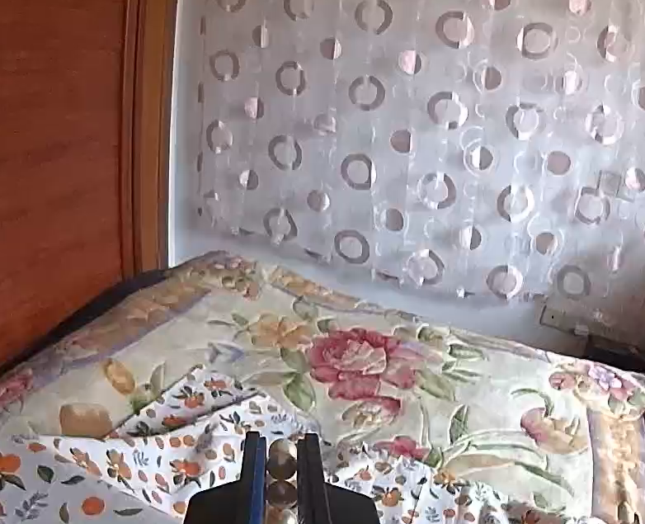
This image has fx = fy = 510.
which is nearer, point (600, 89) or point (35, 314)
Point (35, 314)
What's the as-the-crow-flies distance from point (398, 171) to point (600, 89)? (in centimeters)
88 cm
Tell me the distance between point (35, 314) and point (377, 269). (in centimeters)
143 cm
